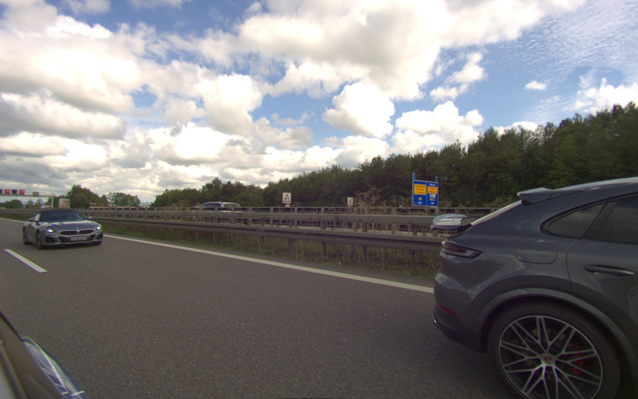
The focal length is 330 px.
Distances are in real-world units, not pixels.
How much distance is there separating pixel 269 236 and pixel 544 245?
8451 mm

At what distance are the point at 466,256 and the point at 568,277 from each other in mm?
628

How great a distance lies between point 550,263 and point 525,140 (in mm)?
77314

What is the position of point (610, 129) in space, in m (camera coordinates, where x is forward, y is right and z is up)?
(49.94, 44.66, 10.09)

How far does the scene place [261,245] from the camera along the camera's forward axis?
1095 cm

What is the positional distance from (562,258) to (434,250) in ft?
2.76

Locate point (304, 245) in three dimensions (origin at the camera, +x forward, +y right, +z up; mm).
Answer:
(10195, -285, -1411)

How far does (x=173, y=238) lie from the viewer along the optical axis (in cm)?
1359

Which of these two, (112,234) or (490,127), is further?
(490,127)

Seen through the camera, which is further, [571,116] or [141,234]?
[571,116]

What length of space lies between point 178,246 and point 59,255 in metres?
3.34

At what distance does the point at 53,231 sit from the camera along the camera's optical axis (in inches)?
519

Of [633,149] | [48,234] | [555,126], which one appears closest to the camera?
[48,234]

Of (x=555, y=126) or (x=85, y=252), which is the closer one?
(x=85, y=252)

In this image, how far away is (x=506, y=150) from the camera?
60522mm

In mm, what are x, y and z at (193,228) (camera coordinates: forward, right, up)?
(13124, -4769, -1154)

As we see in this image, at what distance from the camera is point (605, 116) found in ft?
183

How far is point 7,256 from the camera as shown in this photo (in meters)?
9.91

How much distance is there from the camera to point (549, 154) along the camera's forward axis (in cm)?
5357

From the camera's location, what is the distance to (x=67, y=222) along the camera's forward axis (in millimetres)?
13799

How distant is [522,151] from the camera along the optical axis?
2579 inches

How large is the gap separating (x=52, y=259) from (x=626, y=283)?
11.9 m

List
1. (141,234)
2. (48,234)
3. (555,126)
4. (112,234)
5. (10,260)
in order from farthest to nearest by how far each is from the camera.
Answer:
(555,126) > (112,234) > (141,234) > (48,234) > (10,260)
